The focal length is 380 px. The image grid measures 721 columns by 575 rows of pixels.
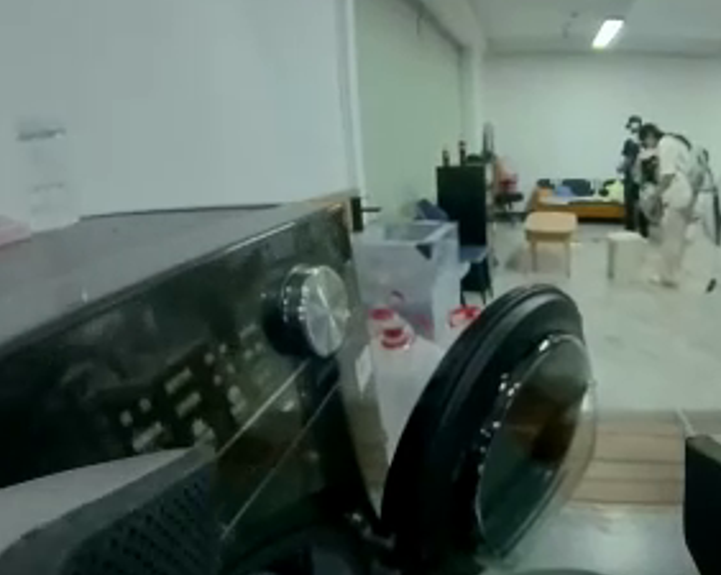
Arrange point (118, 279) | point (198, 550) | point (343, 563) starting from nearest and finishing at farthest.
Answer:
point (198, 550) < point (118, 279) < point (343, 563)

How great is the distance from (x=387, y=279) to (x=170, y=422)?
4.874 ft

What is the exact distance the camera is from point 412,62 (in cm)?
297.3

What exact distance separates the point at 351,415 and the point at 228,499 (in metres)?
0.161

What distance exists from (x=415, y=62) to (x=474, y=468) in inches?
135.35

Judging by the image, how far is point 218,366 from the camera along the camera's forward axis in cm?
19.9

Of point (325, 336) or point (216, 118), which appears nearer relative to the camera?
point (325, 336)

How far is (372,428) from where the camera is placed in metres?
0.390

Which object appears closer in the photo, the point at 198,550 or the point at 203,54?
the point at 198,550

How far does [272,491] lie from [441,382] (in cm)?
20.8

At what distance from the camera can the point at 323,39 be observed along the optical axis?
64.38 inches

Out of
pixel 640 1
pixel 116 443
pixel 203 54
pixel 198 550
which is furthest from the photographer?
pixel 640 1

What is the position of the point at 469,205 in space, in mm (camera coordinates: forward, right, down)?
(2806, 815, -625)

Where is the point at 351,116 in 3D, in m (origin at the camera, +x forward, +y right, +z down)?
(1.875, -0.067, -0.867)

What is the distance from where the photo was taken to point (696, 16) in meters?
2.611

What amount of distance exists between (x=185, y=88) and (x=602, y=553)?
163.1cm

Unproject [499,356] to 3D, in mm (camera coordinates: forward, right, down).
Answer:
(402, 150, 78)

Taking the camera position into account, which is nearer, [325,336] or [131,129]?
[325,336]

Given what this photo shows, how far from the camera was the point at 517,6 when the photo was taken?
3.403 m

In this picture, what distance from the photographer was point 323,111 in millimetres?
1706

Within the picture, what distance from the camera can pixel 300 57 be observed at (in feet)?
4.922

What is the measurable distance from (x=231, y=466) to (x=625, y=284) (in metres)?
3.404

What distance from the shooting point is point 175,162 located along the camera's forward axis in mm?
1067
